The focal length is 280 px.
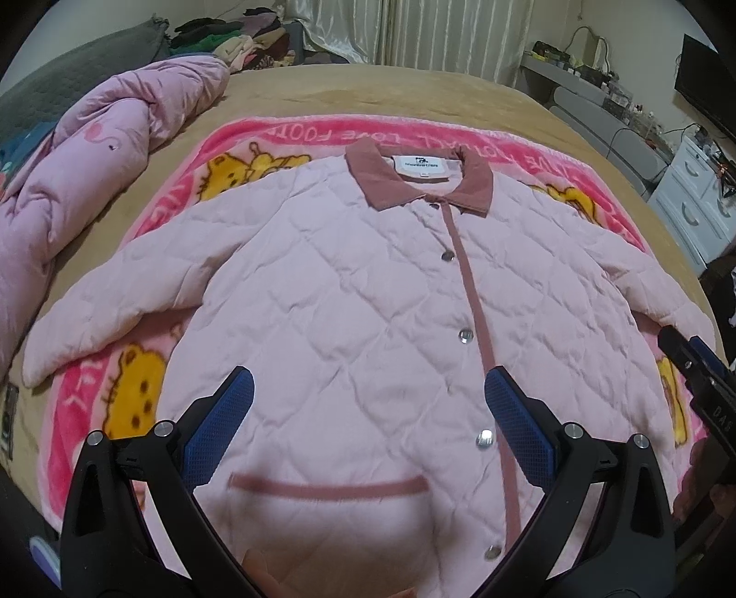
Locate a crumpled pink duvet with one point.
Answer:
(69, 184)

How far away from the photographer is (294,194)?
357 mm

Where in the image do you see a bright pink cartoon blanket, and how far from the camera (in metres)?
(295, 131), 0.508 metres

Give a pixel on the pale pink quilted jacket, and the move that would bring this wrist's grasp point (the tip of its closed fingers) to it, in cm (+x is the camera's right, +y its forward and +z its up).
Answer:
(331,295), offset (-3.4, 14.0, 3.3)

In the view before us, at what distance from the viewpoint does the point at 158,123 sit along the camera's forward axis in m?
0.515

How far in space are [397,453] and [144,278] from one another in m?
0.317

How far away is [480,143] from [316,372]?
583 millimetres

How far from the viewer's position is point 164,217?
0.386 meters

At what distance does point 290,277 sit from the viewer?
0.924ft

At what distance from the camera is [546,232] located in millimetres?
339

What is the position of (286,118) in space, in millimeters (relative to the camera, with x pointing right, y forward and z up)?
(-198, 581, 430)

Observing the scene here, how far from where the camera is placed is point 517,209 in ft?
1.208

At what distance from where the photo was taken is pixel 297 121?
555 mm

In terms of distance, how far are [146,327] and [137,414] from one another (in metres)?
0.111

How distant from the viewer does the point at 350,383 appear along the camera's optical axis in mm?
216

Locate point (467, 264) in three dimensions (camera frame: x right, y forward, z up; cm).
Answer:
(11.2, 30.2, 3.3)

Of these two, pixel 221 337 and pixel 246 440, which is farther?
pixel 221 337

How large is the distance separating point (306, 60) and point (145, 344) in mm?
2405

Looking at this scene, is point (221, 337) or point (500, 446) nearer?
point (500, 446)

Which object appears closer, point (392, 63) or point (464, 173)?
point (464, 173)
